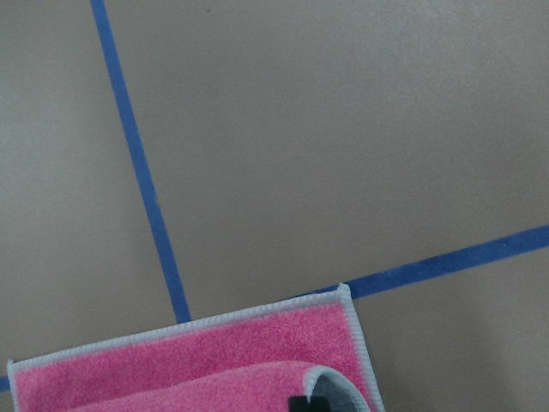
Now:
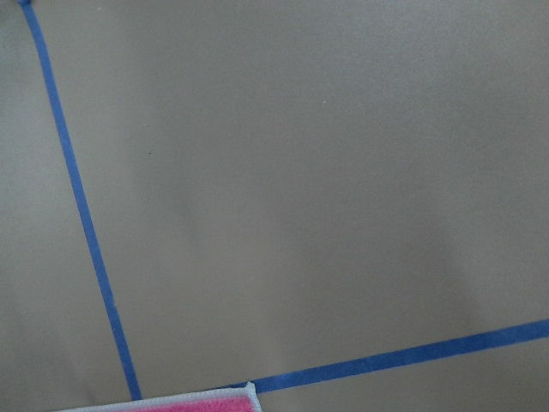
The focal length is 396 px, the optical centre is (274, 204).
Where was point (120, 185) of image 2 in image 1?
[168, 54]
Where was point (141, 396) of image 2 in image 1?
[189, 318]
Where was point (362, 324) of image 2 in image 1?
[502, 193]
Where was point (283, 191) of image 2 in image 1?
[386, 35]
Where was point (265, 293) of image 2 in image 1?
[363, 166]
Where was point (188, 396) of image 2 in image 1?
[255, 311]
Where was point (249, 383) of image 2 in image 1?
[341, 285]
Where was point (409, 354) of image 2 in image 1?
out of view
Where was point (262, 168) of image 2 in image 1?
[357, 10]
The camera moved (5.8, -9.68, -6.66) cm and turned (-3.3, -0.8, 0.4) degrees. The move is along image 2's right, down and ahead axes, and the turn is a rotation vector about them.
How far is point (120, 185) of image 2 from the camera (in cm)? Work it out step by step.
Match in image 1: (168, 54)
Lens distortion: small
Corrected for the turn = (168, 54) rotated by (3.3, 0.8, -0.4) degrees = (170, 29)
Disparity in y = 29 − 185 = -156 px
Pixels from centre = 29 − 204 = -175 px
Depth = (focal length × move down − pixels from centre × move ahead) / disparity = (396 × (-9.68) − (-175) × (-6.66)) / (-156) = (-3833.28 − 1165.5) / (-156) = -4998.78 / (-156) = 32.0 cm
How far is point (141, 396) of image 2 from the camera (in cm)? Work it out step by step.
Match in image 1: (189, 318)
Lens distortion: small
Corrected for the turn = (189, 318) rotated by (3.3, 0.8, -0.4) degrees = (197, 294)
Disparity in y = 294 − 396 = -102 px
Pixels from centre = 294 − 204 = 90 px
Depth = (focal length × move down − pixels from centre × move ahead) / disparity = (396 × (-9.68) − 90 × (-6.66)) / (-102) = (-3833.28 − (-599.4)) / (-102) = -3233.88 / (-102) = 31.7 cm
